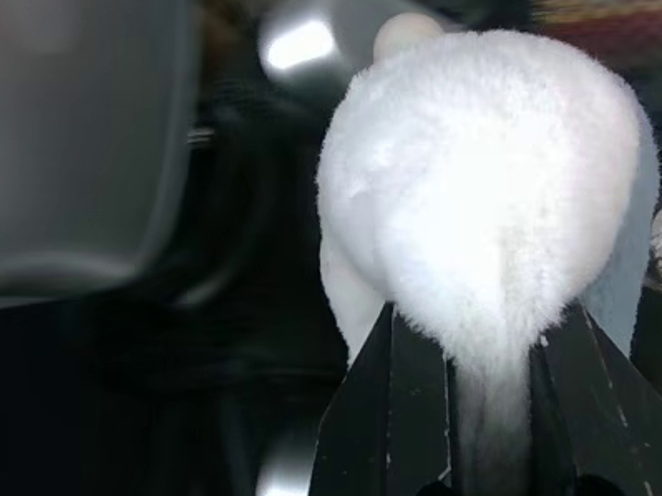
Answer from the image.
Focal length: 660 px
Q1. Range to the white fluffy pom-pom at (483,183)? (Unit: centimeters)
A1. around 7.5 cm

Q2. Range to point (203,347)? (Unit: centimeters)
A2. around 26.0 cm

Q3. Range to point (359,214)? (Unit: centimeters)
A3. around 8.2 cm

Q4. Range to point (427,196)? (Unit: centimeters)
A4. around 7.7 cm

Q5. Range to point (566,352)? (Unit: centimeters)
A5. around 7.0 cm

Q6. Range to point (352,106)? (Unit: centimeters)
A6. around 8.9 cm

